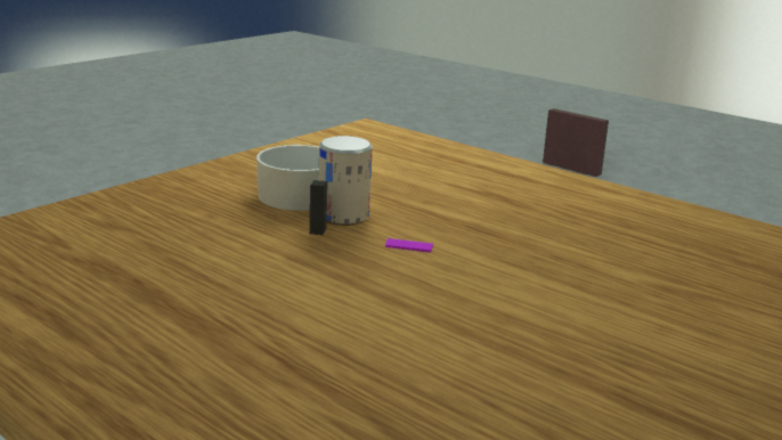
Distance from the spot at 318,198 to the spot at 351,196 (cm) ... 5.6
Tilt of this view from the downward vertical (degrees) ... 68
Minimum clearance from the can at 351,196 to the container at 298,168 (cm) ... 0.5
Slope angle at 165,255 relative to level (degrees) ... 0
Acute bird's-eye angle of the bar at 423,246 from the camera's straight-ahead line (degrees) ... 81
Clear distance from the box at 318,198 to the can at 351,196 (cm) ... 1.8
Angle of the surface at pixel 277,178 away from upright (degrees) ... 1
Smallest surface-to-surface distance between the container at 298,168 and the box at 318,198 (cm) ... 6.7
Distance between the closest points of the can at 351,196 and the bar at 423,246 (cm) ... 6.4
